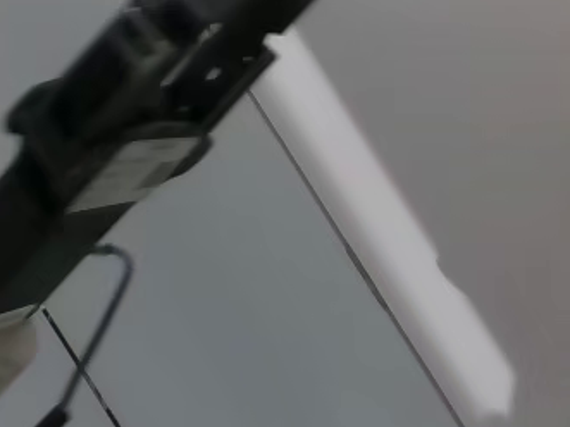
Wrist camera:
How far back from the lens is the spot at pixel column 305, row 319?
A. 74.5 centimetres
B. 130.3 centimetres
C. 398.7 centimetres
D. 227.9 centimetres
A
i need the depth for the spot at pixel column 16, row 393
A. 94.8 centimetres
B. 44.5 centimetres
A
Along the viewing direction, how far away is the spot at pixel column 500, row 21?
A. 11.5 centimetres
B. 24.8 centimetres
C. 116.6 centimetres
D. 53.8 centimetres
D
